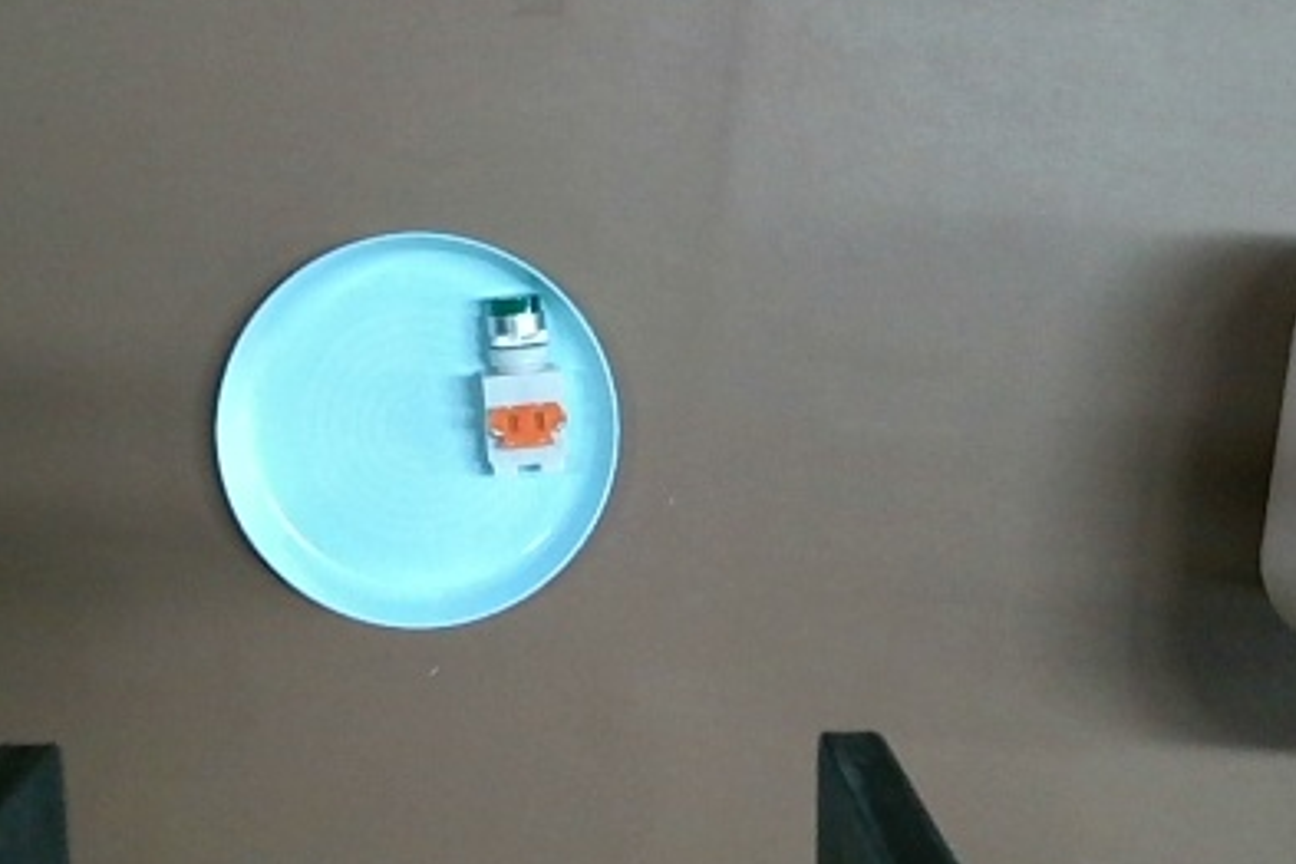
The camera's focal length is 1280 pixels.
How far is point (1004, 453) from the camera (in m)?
0.616
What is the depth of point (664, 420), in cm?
60.7
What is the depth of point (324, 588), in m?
0.594
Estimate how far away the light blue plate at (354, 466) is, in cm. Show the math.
Physical size ~ 18.5 cm
Edge pixels: (216, 432), (618, 432)
Size in the image = 618 - 216 = 402 px
Depth = focal length * physical size / size in the image = 1280 * 18.5 / 402 = 58.9 cm
